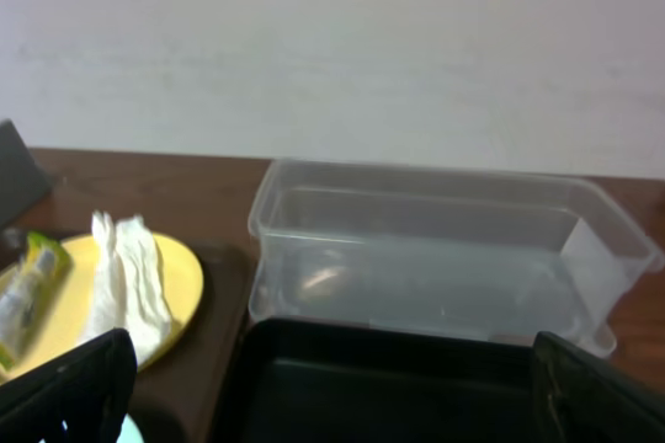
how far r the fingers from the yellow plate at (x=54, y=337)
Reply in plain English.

329 millimeters, roughly.

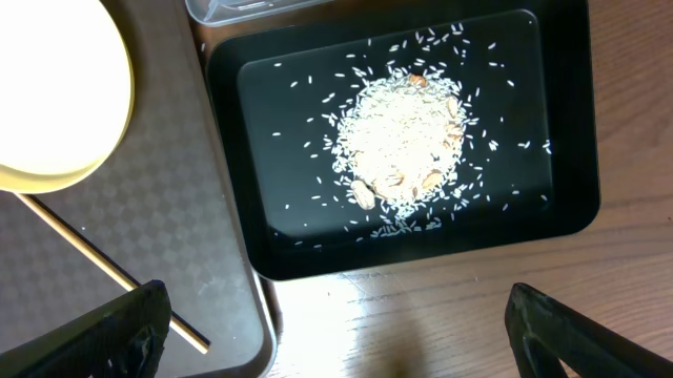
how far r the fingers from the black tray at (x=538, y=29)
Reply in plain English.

288 millimeters, roughly.

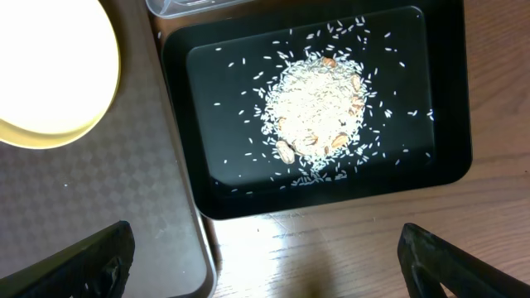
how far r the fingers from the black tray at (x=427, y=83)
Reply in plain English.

273 millimeters, roughly.

